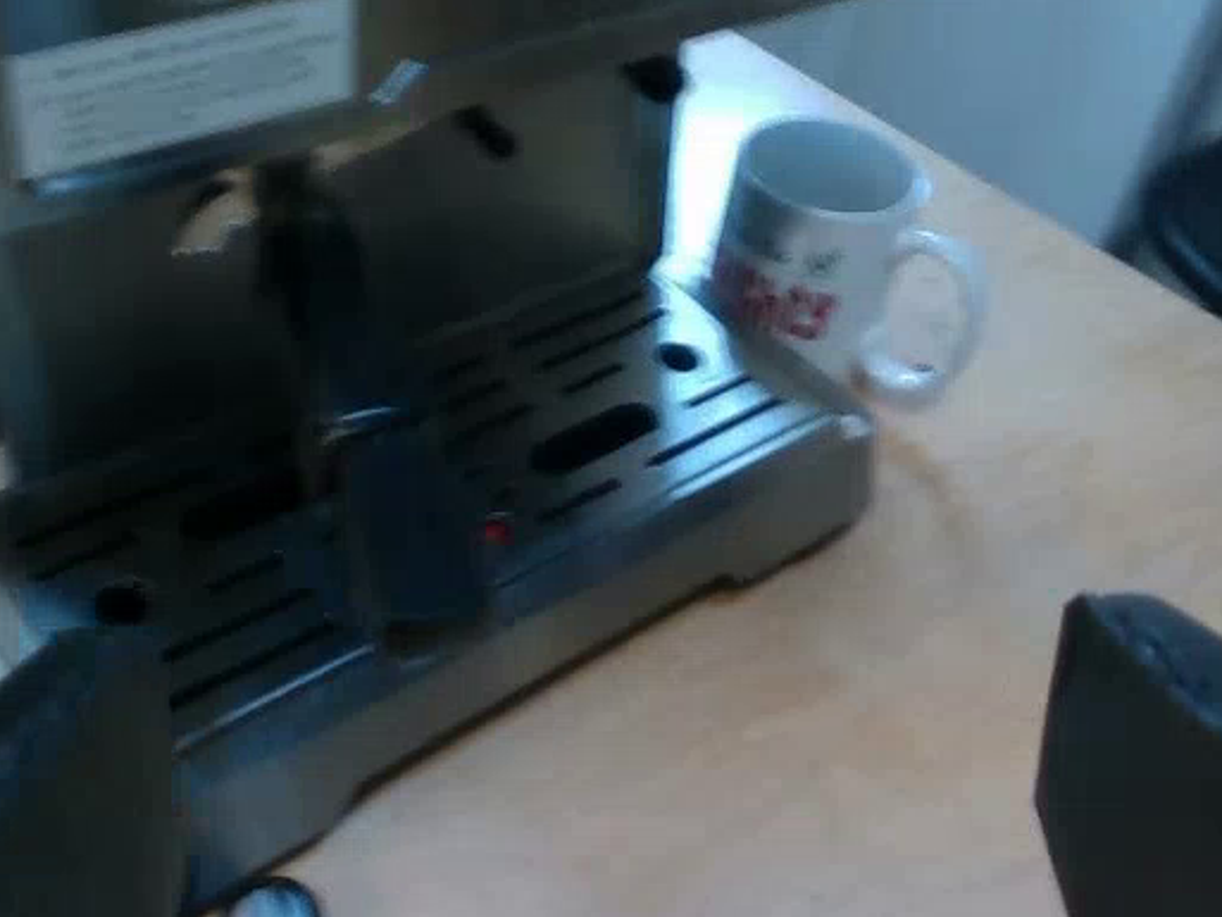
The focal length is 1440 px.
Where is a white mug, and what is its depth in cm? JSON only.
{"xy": [815, 227], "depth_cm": 56.4}
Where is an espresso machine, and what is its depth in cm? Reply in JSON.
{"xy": [232, 120], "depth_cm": 28.6}
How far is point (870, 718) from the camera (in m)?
0.49
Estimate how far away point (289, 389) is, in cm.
49.5
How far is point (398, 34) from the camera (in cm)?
30.1
